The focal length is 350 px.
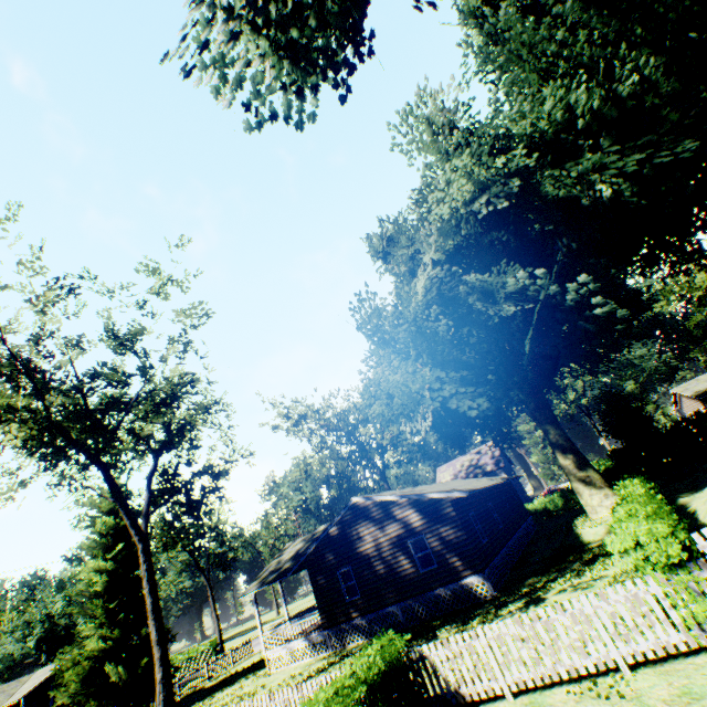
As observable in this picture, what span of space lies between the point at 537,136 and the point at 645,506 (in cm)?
2093

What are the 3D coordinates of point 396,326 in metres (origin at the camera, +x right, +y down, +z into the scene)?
(2.60, -1.65, 21.61)

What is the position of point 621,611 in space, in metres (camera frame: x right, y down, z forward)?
(5.54, 5.34, 7.31)

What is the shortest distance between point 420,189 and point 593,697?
2346 cm

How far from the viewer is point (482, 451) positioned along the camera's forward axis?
58250mm

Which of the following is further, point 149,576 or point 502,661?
point 149,576

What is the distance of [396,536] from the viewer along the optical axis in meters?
19.4

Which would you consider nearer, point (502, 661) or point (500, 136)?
point (502, 661)

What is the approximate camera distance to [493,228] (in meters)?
19.7

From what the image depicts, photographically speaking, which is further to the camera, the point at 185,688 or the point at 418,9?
the point at 185,688

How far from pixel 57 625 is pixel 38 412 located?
7329 cm

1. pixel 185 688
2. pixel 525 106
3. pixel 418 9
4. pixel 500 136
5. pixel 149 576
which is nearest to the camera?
pixel 418 9

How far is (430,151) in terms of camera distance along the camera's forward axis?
21.8 meters

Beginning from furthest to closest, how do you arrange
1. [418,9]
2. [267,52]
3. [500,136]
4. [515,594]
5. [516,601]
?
[500,136] → [515,594] → [516,601] → [418,9] → [267,52]

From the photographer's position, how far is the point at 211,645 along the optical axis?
44781 millimetres

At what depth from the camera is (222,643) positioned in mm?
47531

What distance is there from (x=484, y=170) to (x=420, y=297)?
692 cm

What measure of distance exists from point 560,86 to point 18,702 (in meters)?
75.2

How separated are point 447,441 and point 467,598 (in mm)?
14412

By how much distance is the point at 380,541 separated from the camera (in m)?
19.8

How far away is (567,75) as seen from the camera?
14.2 metres

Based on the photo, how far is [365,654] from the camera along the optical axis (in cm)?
898

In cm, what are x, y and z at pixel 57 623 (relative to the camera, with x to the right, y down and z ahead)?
(-4801, 4389, 5744)
